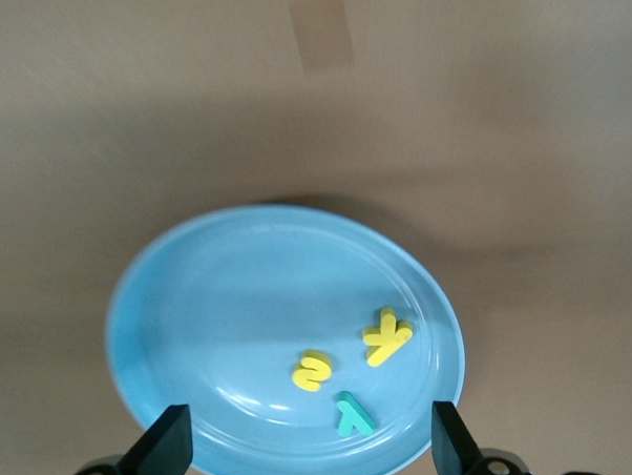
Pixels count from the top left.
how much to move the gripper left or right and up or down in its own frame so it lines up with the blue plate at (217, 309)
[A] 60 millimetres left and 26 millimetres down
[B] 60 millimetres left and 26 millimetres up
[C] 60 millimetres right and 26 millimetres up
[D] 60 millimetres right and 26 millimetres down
B
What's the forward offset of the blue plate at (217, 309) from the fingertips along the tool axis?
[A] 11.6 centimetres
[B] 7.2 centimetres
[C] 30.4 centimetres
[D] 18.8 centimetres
B
